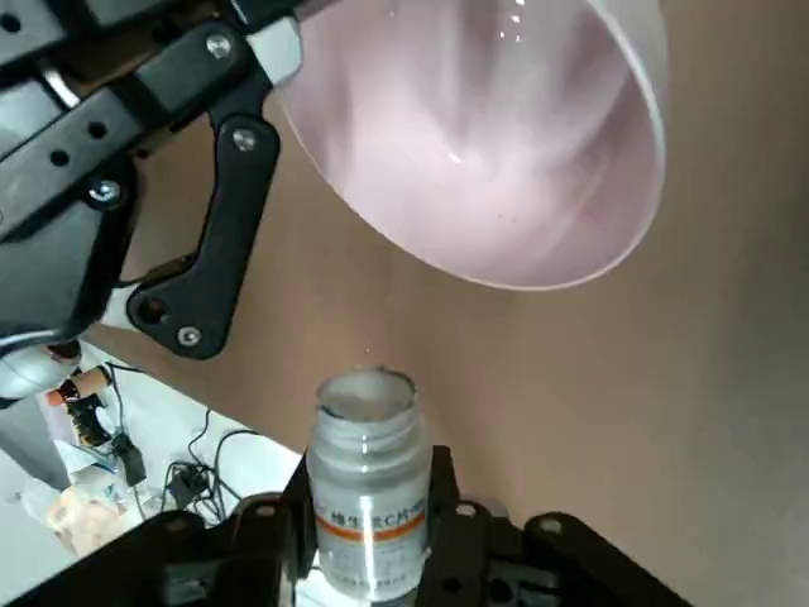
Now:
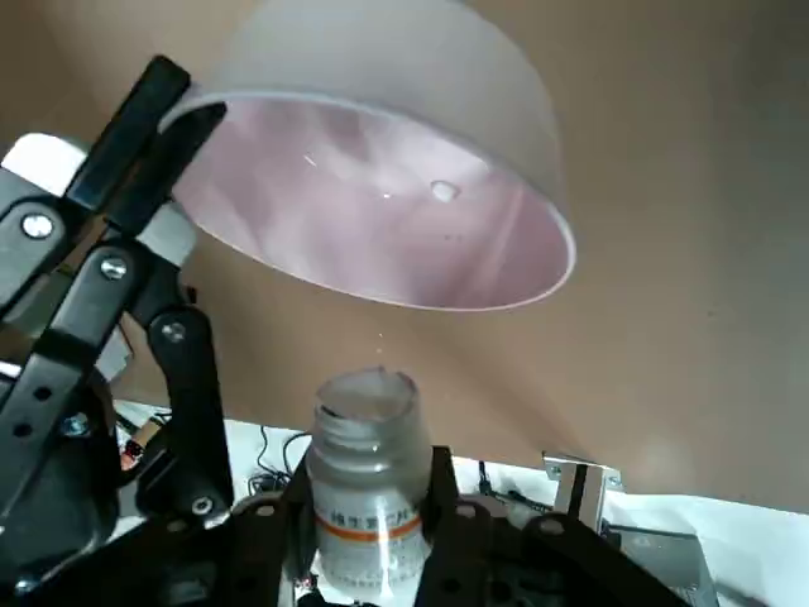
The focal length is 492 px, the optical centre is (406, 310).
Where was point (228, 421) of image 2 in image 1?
[176, 394]
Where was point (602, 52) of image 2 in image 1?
[673, 138]
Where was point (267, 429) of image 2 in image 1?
[213, 414]
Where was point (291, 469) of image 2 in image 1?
[219, 465]
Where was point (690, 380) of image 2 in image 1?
[656, 488]
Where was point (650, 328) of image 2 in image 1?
[633, 421]
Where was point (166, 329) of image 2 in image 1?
[237, 134]
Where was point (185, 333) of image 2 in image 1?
[255, 143]
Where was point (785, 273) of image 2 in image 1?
[780, 404]
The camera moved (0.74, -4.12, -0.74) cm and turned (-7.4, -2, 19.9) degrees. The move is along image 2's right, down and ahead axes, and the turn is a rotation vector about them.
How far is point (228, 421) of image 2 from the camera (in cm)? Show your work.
Match in image 1: (176, 394)
Lens distortion: small
Without the rotation = (176, 394) rotated by (7.4, 2, -19.9) degrees = (231, 397)
Parallax in y = 397 − 421 = -24 px
Pixels from centre = 397 − 310 = 87 px
Depth = (focal length × move down − pixels from centre × move ahead) ÷ parallax = (492 × (-4.12) − 87 × (-0.74)) ÷ (-24) = (-2027.04 − (-64.38)) ÷ (-24) = -1962.66 ÷ (-24) = 81.8 cm
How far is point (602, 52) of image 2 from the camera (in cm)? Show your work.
Match in image 1: (673, 138)
Lens distortion: small
Without the rotation = (673, 138) rotated by (7.4, 2, -19.9) degrees = (622, -33)
Parallax in y = -33 − 52 = -85 px
Pixels from centre = -33 − 310 = -343 px
Depth = (focal length × move down − pixels from centre × move ahead) ÷ parallax = (492 × (-4.12) − (-343) × (-0.74)) ÷ (-85) = (-2027.04 − 253.82) ÷ (-85) = -2280.86 ÷ (-85) = 26.8 cm
